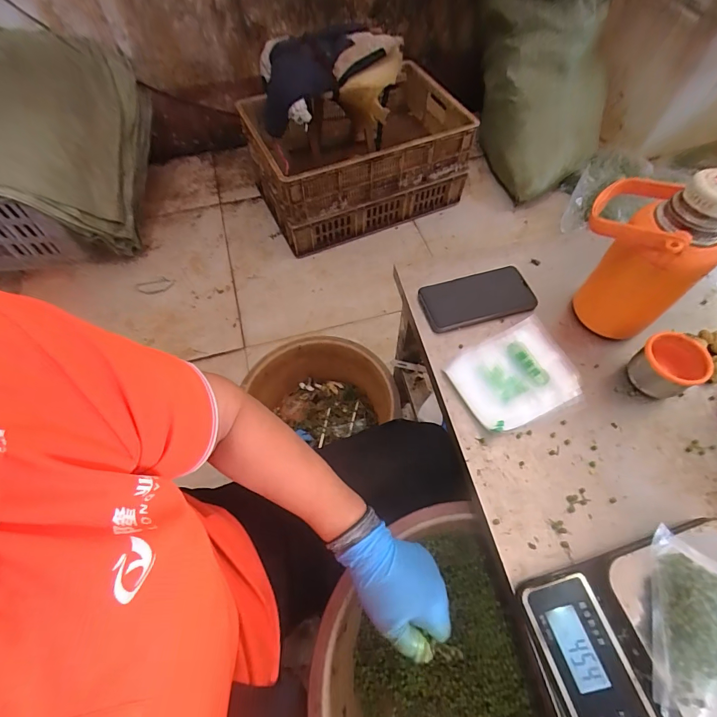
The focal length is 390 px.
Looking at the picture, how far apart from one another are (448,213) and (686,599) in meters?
1.313

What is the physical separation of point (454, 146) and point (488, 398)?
1047 millimetres

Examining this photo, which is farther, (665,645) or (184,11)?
(184,11)

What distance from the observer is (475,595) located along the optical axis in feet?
1.510

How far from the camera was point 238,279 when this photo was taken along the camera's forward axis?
122.9cm

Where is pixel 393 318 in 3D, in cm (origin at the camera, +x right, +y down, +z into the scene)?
(10.1, -11.6, 112.9)

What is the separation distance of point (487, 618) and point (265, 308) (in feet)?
3.151

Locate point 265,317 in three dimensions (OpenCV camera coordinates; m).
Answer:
(-0.276, -0.121, 1.163)

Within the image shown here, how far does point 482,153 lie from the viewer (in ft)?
5.178

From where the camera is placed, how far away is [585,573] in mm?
341

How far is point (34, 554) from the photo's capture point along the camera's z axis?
0.167 m

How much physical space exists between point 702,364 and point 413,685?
522mm

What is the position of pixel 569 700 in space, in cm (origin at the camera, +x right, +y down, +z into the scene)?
(17.6, 28.6, 31.4)

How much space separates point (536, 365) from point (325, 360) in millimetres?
554

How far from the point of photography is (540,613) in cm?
34.2

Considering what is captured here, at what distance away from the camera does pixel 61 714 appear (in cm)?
17.5

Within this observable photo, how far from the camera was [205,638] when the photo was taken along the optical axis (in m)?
0.285

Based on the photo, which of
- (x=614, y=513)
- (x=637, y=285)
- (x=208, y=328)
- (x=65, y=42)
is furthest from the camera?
(x=65, y=42)

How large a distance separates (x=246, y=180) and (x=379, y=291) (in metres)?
0.811

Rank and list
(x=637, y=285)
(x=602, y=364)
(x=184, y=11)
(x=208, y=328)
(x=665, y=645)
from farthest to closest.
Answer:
(x=184, y=11), (x=208, y=328), (x=602, y=364), (x=637, y=285), (x=665, y=645)

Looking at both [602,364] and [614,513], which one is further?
[602,364]

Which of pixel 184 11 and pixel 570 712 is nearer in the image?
pixel 570 712

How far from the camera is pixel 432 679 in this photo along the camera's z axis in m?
0.465
